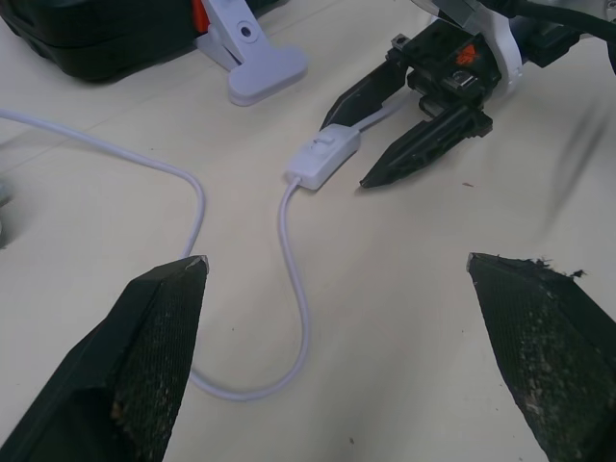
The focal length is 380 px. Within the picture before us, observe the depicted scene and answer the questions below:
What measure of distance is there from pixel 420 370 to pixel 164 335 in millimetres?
148

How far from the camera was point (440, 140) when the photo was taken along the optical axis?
22.2cm

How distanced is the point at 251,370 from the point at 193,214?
0.345 ft

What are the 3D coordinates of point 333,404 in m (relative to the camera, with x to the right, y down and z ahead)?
(0.012, 0.081, 0.177)

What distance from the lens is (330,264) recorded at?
22.1 centimetres

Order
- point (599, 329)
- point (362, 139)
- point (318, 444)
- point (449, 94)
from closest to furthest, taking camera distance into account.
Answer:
point (599, 329), point (318, 444), point (449, 94), point (362, 139)

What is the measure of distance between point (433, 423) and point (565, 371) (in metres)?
0.124

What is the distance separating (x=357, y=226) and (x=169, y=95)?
0.194 meters

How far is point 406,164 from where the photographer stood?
22.6cm

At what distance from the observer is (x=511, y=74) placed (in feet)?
0.728

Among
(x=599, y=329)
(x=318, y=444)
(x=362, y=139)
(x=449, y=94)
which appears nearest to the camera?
(x=599, y=329)

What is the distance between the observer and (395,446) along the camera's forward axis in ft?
0.549

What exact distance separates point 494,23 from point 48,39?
11.97 inches

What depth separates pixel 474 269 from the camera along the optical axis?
100 millimetres

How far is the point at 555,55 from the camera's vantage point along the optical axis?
23.2cm

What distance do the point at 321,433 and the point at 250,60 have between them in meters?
0.270

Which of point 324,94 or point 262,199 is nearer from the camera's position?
point 262,199

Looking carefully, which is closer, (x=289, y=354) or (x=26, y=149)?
(x=289, y=354)

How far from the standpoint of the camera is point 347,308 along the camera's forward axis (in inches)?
8.07

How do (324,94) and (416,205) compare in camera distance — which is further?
(324,94)

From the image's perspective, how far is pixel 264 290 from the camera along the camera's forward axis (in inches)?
8.26

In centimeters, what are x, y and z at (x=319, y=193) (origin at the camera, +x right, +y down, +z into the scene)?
(0.7, -2.6, 25.2)

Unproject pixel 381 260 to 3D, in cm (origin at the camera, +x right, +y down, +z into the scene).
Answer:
(4.3, 1.6, 22.4)
